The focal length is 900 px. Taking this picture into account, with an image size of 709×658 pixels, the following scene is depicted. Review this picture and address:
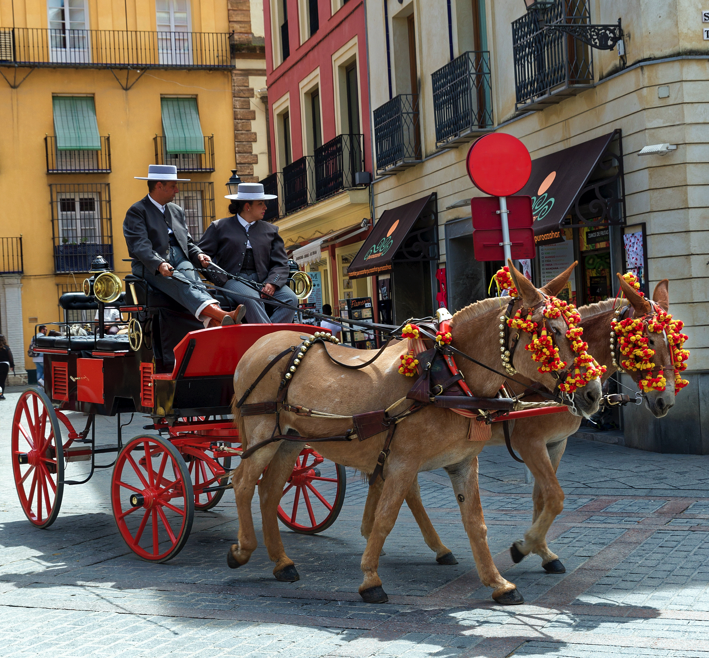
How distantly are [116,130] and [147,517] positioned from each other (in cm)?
2733

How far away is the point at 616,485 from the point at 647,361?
3.47m

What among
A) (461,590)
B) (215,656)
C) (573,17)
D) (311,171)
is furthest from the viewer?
(311,171)

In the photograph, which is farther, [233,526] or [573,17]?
[573,17]

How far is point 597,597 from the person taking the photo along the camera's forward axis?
5.21 meters

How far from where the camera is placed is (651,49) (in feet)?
33.4

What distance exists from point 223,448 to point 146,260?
1.55 m

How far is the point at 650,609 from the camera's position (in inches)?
195

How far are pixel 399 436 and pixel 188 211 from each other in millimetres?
28237

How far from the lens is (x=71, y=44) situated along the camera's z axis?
103 ft

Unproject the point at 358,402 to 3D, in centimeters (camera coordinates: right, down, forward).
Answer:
(2, 45, 551)

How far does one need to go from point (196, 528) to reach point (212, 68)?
2767 cm

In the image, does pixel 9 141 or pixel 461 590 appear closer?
pixel 461 590

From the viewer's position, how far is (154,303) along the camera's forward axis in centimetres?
705

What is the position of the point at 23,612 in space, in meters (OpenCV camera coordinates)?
(-1.95, 1.67, 5.31)

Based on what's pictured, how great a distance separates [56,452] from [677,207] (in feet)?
23.0

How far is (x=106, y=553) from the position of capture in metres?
6.74

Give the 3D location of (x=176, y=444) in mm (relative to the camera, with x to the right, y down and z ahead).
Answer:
(-1331, 864, 6750)

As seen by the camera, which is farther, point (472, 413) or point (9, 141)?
point (9, 141)

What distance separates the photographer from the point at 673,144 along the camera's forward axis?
10062 mm

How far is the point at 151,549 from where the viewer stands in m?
6.79

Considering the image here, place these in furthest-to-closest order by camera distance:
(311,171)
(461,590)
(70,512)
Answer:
(311,171) > (70,512) > (461,590)

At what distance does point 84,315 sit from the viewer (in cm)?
3070
